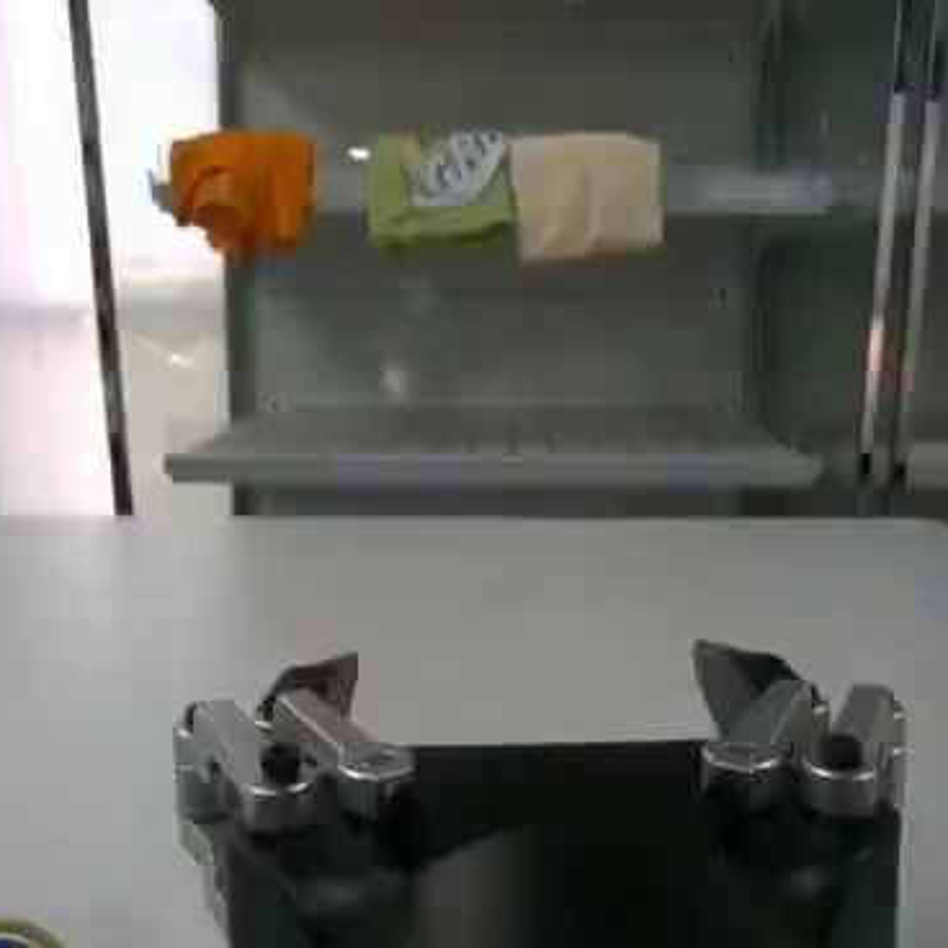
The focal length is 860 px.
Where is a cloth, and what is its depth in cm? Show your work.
Location: (591, 173)
Edges: (515, 200), (659, 189)
Size in the image = √((659 - 515)² + (200 - 189)²) = 144 px
Real size ≈ 18.7 cm
Depth = focal length · real size / size in the image = 860 · 18.7 / 144 = 111.7 cm
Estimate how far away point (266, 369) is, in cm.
153.1
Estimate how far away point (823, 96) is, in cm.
119.3
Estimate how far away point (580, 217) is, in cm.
110.2
